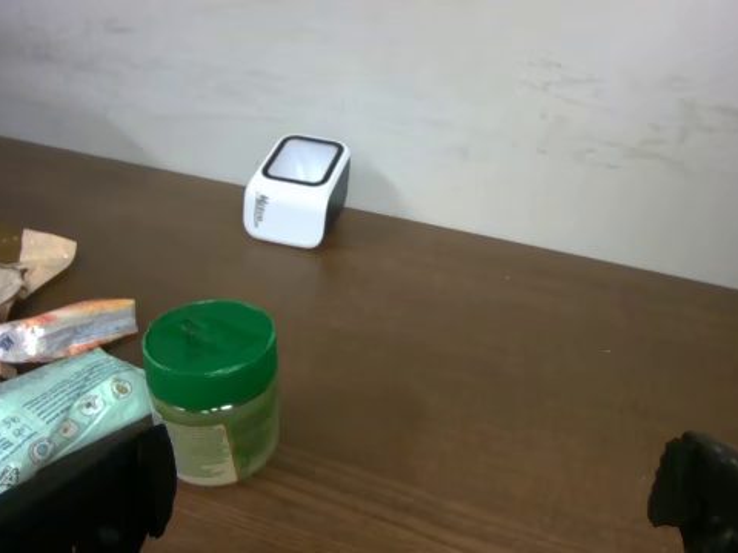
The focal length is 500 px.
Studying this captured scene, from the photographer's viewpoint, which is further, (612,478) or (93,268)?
(93,268)

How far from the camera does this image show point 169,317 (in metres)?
0.278

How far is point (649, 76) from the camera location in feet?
1.587

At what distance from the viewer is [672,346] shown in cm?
44.2

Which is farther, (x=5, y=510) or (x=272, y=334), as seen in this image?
(x=272, y=334)

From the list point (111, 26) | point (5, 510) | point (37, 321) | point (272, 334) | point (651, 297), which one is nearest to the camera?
point (5, 510)

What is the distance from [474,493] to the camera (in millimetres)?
293

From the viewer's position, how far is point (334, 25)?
0.562m

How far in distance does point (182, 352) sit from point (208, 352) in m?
0.012

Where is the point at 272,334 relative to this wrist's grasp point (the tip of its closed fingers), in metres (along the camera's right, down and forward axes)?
(-0.058, -0.004, 0.178)

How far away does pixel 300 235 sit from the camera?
54.1 centimetres

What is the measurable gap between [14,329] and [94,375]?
0.226 feet

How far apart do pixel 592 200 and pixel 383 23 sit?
0.309 metres

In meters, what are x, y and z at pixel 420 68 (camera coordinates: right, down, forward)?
(0.058, -0.233, 0.554)

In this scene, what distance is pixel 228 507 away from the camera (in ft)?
0.909

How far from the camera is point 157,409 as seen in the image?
0.854 ft

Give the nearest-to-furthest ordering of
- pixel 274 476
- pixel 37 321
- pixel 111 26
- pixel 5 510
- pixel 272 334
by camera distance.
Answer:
1. pixel 5 510
2. pixel 272 334
3. pixel 274 476
4. pixel 37 321
5. pixel 111 26

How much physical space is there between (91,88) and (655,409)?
76.8 centimetres

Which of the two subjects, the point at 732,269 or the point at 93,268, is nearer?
the point at 93,268

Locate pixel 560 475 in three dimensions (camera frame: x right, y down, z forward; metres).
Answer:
(0.122, 0.127, 0.307)

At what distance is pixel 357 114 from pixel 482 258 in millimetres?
229

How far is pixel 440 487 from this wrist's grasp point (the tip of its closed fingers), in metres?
0.224

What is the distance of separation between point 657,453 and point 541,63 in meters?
0.394

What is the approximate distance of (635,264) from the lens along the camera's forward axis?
579 millimetres

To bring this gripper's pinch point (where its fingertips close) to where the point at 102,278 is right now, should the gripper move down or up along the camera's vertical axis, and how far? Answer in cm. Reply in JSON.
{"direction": "up", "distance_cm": 3.3}

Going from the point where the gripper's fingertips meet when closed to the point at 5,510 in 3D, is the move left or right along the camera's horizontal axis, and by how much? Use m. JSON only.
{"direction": "left", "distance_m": 0.054}

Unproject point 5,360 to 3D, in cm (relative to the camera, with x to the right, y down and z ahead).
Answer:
(-22.4, 5.2, 32.6)
